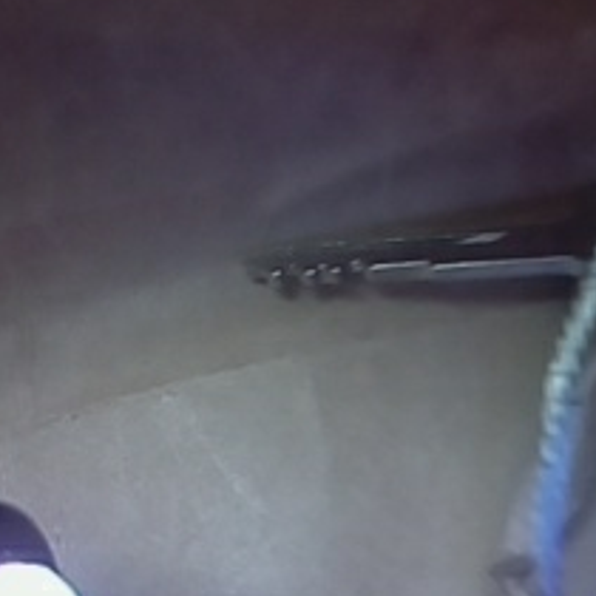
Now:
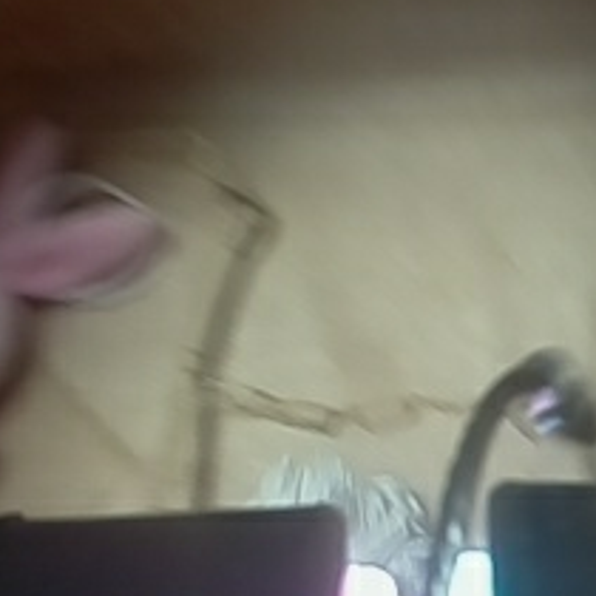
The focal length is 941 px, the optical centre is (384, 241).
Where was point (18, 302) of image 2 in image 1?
out of view
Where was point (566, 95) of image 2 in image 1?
[178, 325]
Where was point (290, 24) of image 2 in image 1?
out of view
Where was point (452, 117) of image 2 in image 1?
out of view
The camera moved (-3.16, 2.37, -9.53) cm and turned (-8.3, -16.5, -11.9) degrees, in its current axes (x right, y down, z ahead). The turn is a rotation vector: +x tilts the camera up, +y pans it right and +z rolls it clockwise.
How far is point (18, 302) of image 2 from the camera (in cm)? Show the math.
In image 1: out of view, so can't triangulate
Estimated depth ~ 18.3 cm
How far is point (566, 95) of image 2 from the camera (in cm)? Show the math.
In image 1: (178, 325)
Lens distortion: small
With the camera's turn undone = (178, 325) rotated by (8.3, 16.5, 11.9) degrees = (452, 173)
Parallax in x = 452 - 566 = -114 px
Pixels from centre = 452 - 384 = 68 px
Depth = (focal length * move right - pixels from centre * move ahead) / parallax = (941 * (-3.16) - 68 * (-9.53)) / (-114) = (-2973.56 - (-648.04)) / (-114) = -2325.52 / (-114) = 20.4 cm
